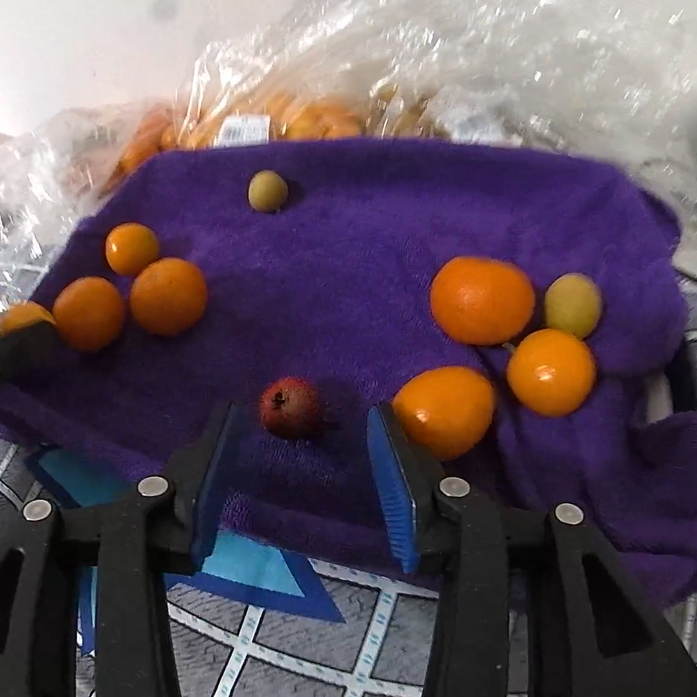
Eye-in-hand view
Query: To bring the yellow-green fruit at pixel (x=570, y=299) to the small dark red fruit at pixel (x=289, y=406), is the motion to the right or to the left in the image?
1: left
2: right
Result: 1: left
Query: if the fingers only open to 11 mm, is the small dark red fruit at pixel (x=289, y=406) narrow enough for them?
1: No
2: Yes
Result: 1: No
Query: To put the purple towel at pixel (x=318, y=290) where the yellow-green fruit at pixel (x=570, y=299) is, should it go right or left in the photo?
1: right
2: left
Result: 1: right
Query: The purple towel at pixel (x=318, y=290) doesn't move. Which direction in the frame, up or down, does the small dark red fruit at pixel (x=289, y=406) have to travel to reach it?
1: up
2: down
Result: 1: up
